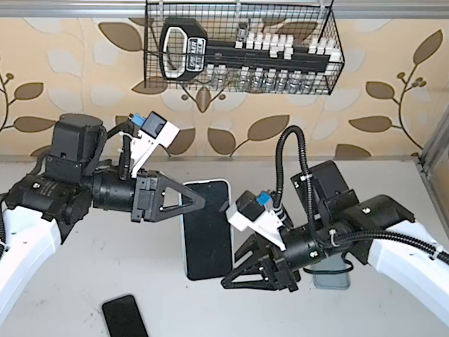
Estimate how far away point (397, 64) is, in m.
1.044
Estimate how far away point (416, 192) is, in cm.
116.7
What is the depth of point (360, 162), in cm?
123.6
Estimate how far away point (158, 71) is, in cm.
87.2
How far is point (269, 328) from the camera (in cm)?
93.3
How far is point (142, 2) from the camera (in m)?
0.909
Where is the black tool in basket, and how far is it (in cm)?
(186, 50), 84.7 cm
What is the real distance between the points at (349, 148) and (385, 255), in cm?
74.1
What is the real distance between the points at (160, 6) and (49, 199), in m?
0.527
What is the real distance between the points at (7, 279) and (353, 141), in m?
0.987
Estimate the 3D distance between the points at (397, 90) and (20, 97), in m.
0.882
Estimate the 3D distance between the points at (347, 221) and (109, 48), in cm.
66.6
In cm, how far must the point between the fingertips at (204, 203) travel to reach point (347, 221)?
19.1
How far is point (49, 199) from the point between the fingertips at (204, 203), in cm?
21.8
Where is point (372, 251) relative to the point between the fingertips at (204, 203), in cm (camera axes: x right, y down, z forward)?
19.3, 5.8, -10.1
